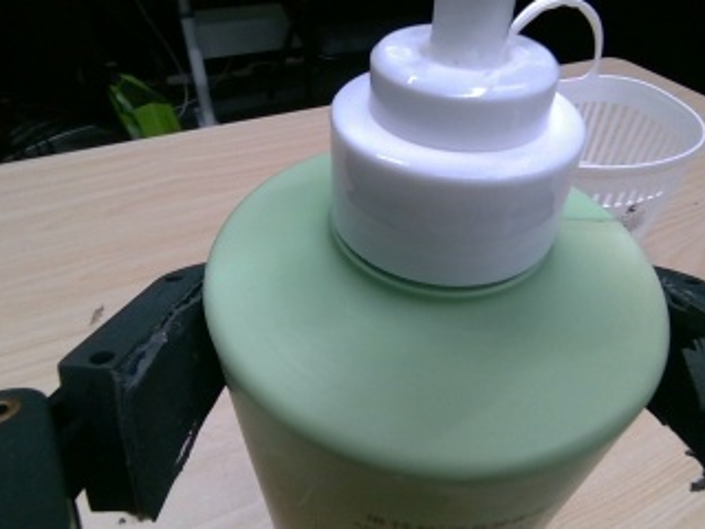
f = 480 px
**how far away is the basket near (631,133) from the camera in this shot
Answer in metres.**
Somewhere near 0.356 m.

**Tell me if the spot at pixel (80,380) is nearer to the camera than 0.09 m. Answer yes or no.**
Yes.

